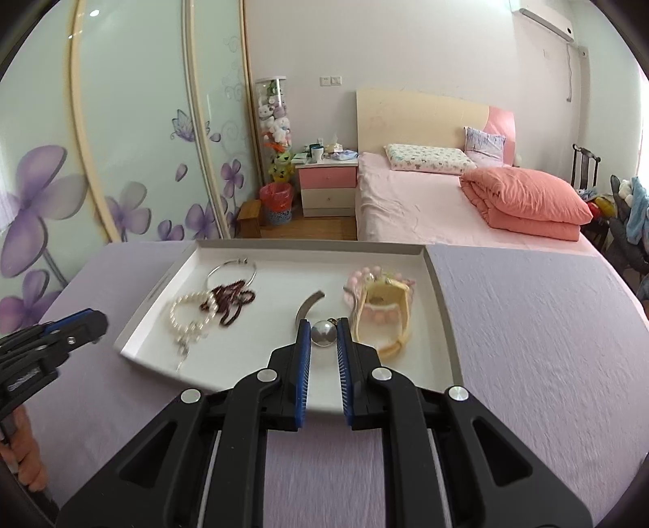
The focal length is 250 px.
Operator: How distant is the point at (x=243, y=219) from the table at (x=527, y=325) in meters? Format: JSON
Robot: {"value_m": 1.71}
Operator: Estimate the distance from the camera to the nightstand. Measure in meters. Format: JSON
Robot: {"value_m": 1.89}
Operator: Locate the pink bed and estimate the distance from the camera (meters). Format: JSON
Robot: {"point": [426, 203], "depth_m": 1.18}
Operator: What is the distance between the camera and the point at (x=410, y=209) in meters? Format: JSON
Robot: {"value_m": 1.13}
